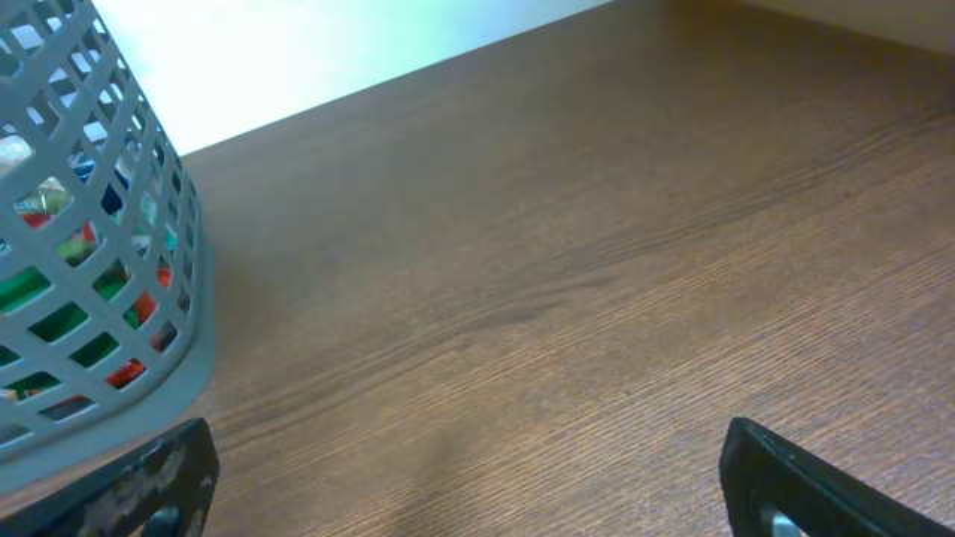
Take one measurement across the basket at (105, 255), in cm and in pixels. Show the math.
True size ~ 25.8 cm
Opposite edges: (105, 30), (105, 448)
Size in pixels = 448 - 30 = 418 px
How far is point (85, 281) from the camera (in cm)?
21.6
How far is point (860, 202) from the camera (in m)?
0.306
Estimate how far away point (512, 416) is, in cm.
24.8
